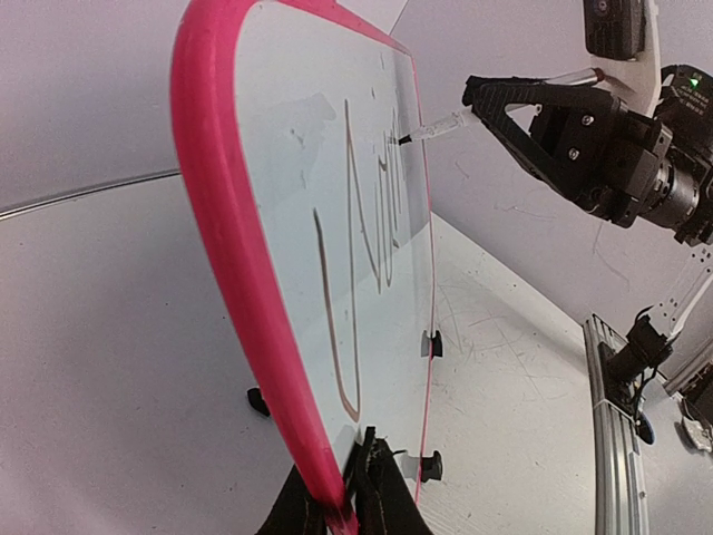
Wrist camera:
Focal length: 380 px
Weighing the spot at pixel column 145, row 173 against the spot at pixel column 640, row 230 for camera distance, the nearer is the spot at pixel column 145, row 173.
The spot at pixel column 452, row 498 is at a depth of two hundred eighty-one millimetres.
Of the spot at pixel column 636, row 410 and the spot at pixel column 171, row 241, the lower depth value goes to the spot at pixel column 171, row 241.
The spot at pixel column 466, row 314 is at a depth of five hundred thirty-eight millimetres.
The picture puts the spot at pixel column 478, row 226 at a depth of eight hundred sixteen millimetres.
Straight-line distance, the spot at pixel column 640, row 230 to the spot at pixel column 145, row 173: nine hundred twenty-seven millimetres.
